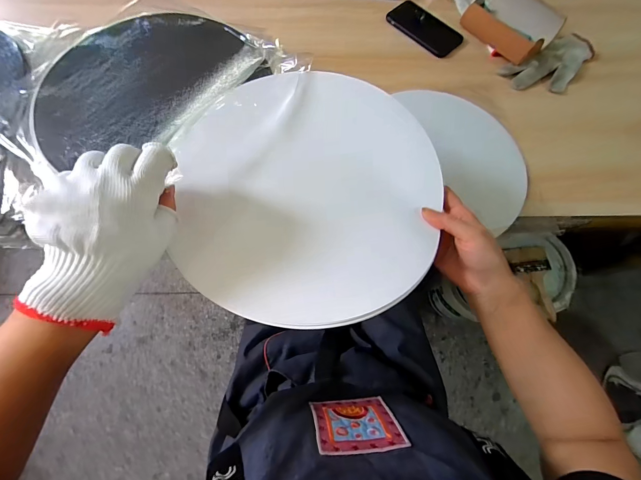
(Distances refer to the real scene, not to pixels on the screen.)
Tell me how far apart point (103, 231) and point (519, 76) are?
0.710 metres

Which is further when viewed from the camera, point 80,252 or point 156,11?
point 156,11

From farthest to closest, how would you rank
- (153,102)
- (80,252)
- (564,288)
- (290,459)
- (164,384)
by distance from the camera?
(164,384) → (564,288) → (153,102) → (290,459) → (80,252)

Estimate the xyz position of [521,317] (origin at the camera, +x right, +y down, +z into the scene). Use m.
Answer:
(0.216, 0.083, 0.329)

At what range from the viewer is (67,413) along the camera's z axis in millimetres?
1059

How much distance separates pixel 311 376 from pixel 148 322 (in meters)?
0.943

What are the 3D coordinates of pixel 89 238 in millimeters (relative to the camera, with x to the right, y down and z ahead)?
(-161, -1, 214)

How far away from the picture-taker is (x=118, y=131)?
1.259 feet

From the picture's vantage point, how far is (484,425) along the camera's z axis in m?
1.067

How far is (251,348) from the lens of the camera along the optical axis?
52.9cm

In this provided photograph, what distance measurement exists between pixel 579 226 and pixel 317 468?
1.850 feet

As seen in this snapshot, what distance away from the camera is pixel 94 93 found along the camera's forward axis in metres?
0.403

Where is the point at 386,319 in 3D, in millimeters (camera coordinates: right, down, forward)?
(120, 145, 555)

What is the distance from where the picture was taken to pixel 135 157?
24.4cm

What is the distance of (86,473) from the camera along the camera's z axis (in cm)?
101.9

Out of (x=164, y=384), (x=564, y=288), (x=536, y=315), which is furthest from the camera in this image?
(x=164, y=384)

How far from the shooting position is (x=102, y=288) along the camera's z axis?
22.2 centimetres

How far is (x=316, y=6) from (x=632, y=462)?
2.747 feet

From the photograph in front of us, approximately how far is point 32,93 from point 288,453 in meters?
0.532

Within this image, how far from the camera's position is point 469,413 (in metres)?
1.092

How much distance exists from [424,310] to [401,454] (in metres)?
1.042

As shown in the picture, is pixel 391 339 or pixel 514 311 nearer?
pixel 514 311

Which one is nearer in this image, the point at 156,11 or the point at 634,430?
the point at 156,11
